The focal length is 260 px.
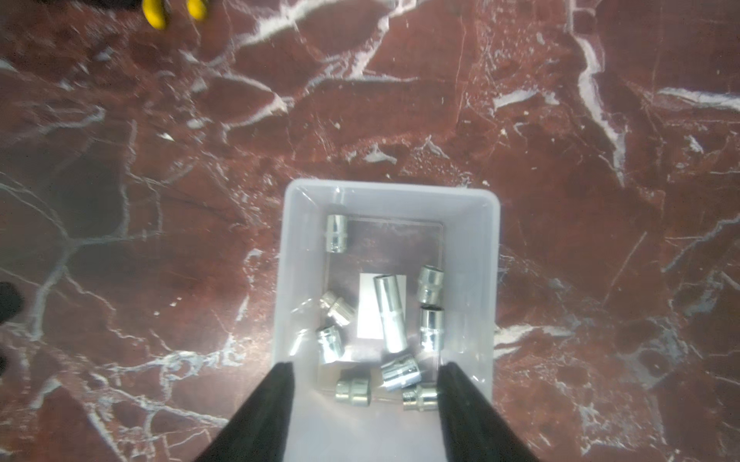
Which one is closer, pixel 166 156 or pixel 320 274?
pixel 320 274

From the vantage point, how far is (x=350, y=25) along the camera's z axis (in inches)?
8.59

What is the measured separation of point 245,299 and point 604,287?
273mm

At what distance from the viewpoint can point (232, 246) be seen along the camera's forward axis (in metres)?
0.212

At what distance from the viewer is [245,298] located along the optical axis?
0.208 meters

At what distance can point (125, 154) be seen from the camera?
0.223m

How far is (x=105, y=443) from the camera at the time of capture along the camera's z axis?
0.681 ft

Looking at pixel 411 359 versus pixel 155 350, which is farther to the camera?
pixel 155 350

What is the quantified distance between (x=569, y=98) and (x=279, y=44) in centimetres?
23.8

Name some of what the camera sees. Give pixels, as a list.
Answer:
- box [300, 280]

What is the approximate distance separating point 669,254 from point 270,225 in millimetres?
300

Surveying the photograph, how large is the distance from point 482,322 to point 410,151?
129mm

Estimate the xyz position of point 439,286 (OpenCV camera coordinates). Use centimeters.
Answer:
(5.4, 3.9, 18.4)

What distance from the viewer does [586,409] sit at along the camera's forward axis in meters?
0.187

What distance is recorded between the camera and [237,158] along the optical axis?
0.217m

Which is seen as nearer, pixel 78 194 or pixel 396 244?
pixel 396 244

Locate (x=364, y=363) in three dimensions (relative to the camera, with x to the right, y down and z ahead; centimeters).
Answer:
(0.1, 9.6, 19.7)

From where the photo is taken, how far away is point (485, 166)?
20.3cm
